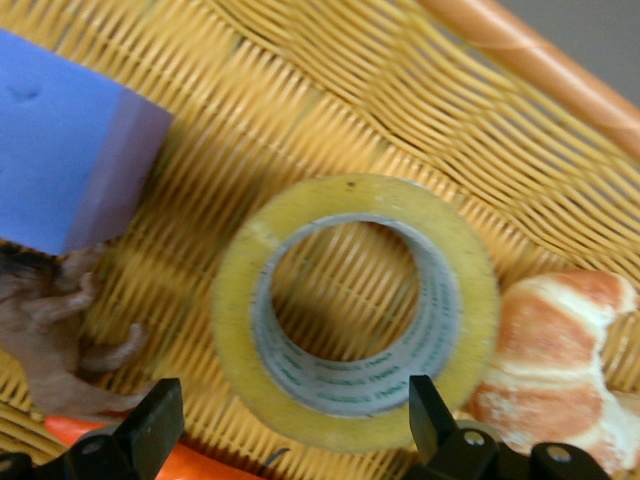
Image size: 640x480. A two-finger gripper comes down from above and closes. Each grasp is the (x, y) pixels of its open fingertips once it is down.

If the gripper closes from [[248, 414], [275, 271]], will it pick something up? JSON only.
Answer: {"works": false, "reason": "finger_hits_object"}

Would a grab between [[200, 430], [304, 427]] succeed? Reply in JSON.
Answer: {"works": false, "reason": "finger_hits_object"}

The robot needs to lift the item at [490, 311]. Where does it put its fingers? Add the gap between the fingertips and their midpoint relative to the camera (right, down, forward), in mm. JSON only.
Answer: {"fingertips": [[352, 266], [363, 129]], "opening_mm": 61, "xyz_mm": [16, -19, 173]}

